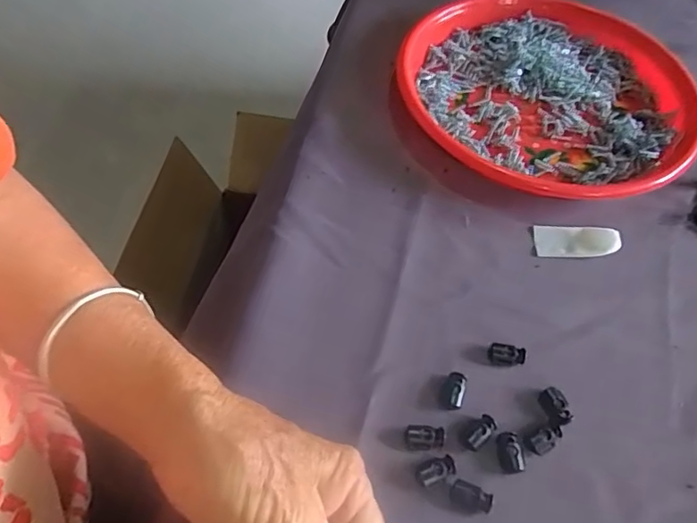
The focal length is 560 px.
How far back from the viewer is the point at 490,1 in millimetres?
496

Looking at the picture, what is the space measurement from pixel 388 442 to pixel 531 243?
17.2 cm

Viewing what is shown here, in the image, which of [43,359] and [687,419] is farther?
[687,419]

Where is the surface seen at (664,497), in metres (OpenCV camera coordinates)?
(0.168, 0.125, 0.298)

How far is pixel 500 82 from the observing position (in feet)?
1.523

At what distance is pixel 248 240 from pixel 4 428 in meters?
0.190

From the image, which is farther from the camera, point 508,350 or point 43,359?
point 508,350

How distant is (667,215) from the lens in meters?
0.406

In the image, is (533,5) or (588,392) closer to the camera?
(588,392)

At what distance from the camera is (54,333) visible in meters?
0.249

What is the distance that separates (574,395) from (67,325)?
27.0cm

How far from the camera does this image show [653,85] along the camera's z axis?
1.540 ft

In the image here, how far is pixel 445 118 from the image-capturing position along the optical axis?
43.7 centimetres

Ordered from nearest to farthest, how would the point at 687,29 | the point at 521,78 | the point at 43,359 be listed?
1. the point at 43,359
2. the point at 521,78
3. the point at 687,29

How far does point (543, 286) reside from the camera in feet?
1.200

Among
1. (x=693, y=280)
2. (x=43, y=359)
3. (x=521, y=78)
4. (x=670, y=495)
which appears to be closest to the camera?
(x=43, y=359)

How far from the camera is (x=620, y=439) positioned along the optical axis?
31.2 cm

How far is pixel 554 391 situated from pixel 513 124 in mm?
220

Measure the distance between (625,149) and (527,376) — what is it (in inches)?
8.16

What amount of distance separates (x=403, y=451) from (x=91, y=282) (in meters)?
0.181

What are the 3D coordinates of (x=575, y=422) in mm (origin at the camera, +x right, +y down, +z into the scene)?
(127, 90, 315)

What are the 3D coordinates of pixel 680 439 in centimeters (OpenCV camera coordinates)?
(18.7, 10.0, 31.5)

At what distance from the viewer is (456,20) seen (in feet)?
1.616
